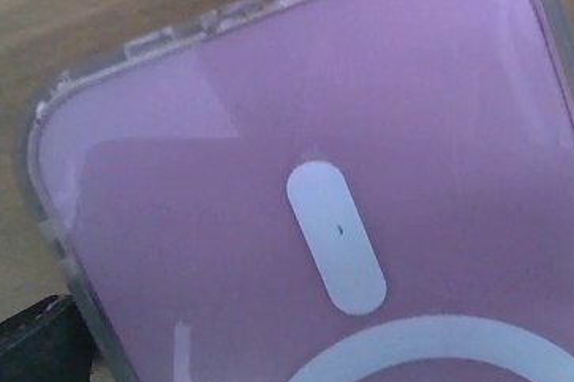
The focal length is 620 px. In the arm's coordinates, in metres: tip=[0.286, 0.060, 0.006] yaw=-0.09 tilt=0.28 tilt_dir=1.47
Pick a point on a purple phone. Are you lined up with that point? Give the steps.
Purple phone: pixel (336, 223)
Where the gripper would land: (382, 329)
Gap right in the image ≈ -0.005 m
Gap up in the image ≈ 0.023 m
Image right, in the arm's axes = (cos(yaw), sin(yaw)) = (cos(-0.09), sin(-0.09)) = (0.996, -0.090)
Image up, in the arm's axes = (-sin(yaw), cos(yaw)) = (0.090, 0.996)
Move = gap right × image right + gap up × image up = -0.005 × (0.996, -0.090) + 0.023 × (0.090, 0.996) = (-0.003, 0.023) m
New position = tip + move = (0.286, 0.060) + (-0.003, 0.023) = (0.283, 0.083) m
Distance to move = √((-0.003)² + 0.023²) = 0.023 m
Lined up (within 0.02 m)? 0.023 ≥ 0.02, so no
